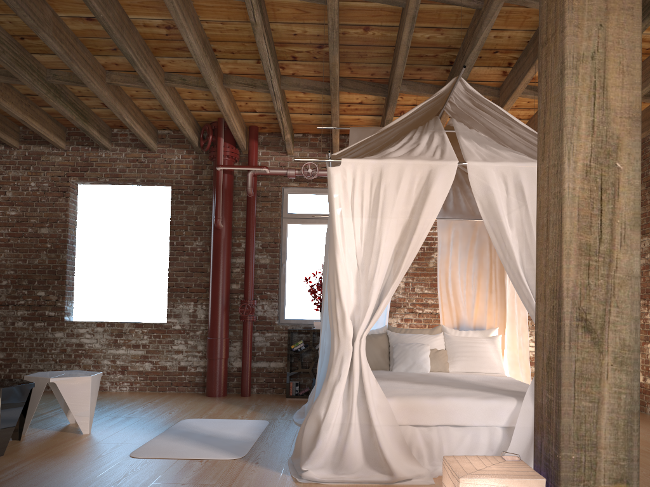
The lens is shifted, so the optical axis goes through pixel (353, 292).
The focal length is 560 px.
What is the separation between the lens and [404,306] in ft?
23.7

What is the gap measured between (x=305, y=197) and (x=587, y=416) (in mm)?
5782

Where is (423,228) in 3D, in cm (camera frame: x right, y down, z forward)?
(47, -42, 373)

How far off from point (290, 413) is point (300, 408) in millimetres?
299

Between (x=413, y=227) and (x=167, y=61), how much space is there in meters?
3.32

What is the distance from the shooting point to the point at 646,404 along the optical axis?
622 cm

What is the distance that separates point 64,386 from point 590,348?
13.8ft

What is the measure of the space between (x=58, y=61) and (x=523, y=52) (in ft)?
14.6

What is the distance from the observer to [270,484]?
11.4 ft

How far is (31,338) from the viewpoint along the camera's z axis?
23.3 ft

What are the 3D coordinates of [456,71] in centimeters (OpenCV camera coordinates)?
(96, -206, 523)

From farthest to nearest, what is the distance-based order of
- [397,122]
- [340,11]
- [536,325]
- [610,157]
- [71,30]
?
[71,30] > [340,11] > [397,122] > [536,325] > [610,157]

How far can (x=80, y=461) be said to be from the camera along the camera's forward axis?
3.87m

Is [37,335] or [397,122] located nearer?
[397,122]

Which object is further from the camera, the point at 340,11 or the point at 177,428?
the point at 177,428

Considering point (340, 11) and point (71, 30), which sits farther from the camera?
point (71, 30)

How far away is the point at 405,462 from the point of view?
361cm

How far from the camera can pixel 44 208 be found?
282 inches

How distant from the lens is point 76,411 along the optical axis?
4.68 metres

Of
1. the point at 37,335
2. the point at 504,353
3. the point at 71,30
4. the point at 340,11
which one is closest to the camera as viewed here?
the point at 340,11

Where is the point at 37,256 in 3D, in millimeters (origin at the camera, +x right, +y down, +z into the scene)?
(-4029, -452, 7140)

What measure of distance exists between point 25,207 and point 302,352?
402 cm

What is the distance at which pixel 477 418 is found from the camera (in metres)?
3.82
